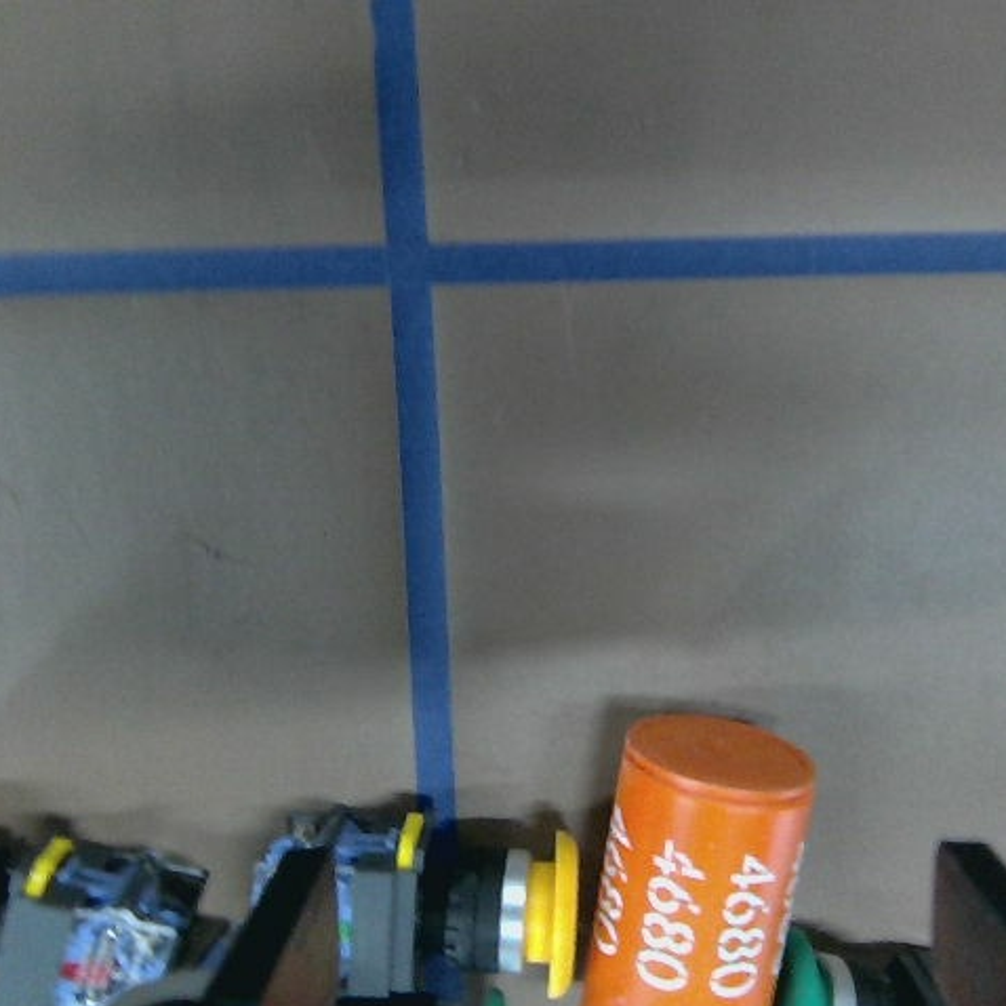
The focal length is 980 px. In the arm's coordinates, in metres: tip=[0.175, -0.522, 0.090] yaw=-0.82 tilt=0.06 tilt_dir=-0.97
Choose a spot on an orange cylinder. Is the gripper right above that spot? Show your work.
Orange cylinder: pixel (712, 811)
Where the gripper would land: (593, 687)
Gap right in the image ~ 0.023 m
Gap up in the image ~ -0.017 m
Image right, in the arm's axes = (cos(yaw), sin(yaw)) = (cos(-0.82), sin(-0.82)) = (0.682, -0.731)
Image up, in the arm's axes = (-sin(yaw), cos(yaw)) = (0.731, 0.682)
Move = gap right * image right + gap up * image up = 0.023 * (0.682, -0.731) + (-0.017) * (0.731, 0.682) = (0.003, -0.028) m
Target = tip + move = (0.175, -0.522) + (0.003, -0.028) = (0.178, -0.550) m
Length of the move = sqrt(0.003**2 + (-0.028)**2) = 0.028 m
Lined up (within 0.02 m)? 0.028 >= 0.02, so no
